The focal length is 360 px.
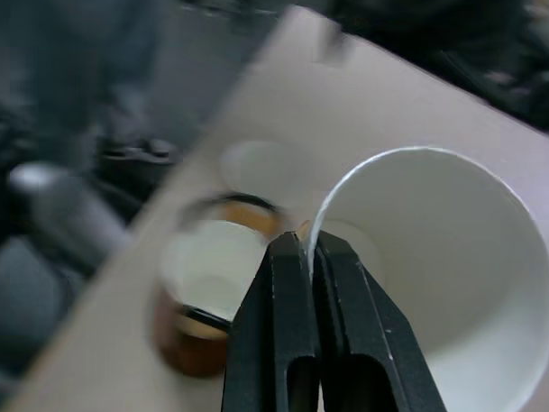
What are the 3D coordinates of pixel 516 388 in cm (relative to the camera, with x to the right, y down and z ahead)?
(6.1, 4.6, 8.9)

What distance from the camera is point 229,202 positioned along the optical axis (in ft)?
0.775

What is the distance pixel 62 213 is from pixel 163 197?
0.182 m

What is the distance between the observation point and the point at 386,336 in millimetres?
61

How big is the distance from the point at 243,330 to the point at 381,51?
71.2 cm

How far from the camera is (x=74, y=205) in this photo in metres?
0.455

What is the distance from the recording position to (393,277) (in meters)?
0.144

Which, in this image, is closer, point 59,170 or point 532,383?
point 532,383

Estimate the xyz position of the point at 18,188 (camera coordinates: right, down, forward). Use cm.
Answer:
(-30.2, -2.0, 40.7)

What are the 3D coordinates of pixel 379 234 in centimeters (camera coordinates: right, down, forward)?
(4.1, 1.1, 14.1)

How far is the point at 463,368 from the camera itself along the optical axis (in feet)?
0.336

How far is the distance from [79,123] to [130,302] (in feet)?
2.611

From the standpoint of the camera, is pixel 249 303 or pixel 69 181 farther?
pixel 69 181

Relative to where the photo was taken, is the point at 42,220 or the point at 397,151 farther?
the point at 42,220

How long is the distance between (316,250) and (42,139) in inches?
39.76

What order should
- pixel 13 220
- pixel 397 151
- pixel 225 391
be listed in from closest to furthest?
pixel 225 391 < pixel 397 151 < pixel 13 220

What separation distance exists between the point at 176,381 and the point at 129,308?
2.74 inches

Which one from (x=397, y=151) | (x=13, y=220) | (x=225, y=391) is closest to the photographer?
(x=225, y=391)

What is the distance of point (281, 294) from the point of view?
66 millimetres

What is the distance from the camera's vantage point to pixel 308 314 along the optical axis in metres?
0.063

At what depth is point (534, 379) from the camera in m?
0.088

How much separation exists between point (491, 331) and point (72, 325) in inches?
11.06

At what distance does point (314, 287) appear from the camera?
77 mm
